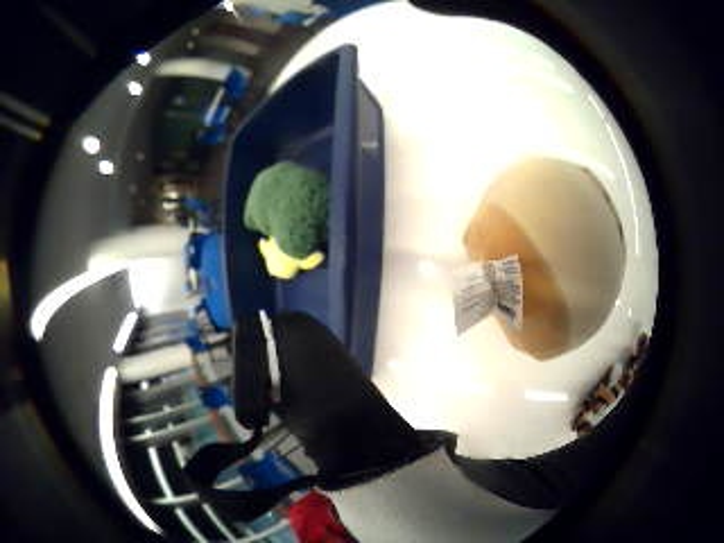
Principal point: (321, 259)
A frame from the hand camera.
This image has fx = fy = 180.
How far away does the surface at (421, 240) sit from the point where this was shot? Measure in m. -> Depth: 0.175 m.
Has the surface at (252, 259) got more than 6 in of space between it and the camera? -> Yes
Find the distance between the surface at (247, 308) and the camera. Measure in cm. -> Around 29.9 cm.
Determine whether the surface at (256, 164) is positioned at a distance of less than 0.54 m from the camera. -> Yes
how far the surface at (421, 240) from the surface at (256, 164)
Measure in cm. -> roughly 29.6 cm
